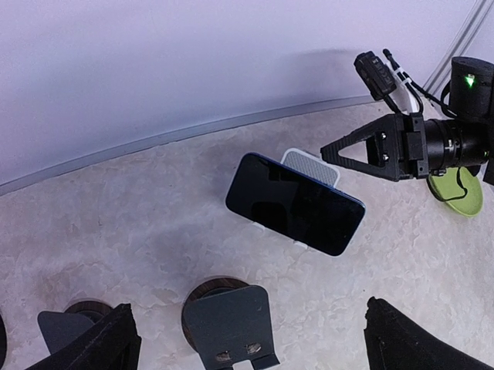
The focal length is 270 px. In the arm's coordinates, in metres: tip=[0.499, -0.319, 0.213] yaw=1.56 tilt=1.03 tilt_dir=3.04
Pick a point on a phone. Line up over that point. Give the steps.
Phone: pixel (272, 194)
Spot straight below the gripper: (229, 330)
Error right in the picture: about 0.044 m
Error up in the picture: about 0.139 m
Picture right, in the arm's axes = (cos(yaw), sin(yaw)) = (cos(1.56), sin(1.56)) = (0.011, 1.000)
Picture up, in the arm's axes = (-sin(yaw), cos(yaw)) = (-1.000, 0.011)
Move = error right * picture right + error up * picture up = 0.044 * (0.011, 1.000) + 0.139 * (-1.000, 0.011) = (-0.139, 0.046) m
Goal = tip + move = (0.499, -0.319) + (-0.139, 0.046) = (0.360, -0.273) m
Distance to move = sqrt((-0.139)^2 + 0.046^2) = 0.146 m
Lined up to begin with (within 0.02 m)? 0.146 >= 0.02, so no
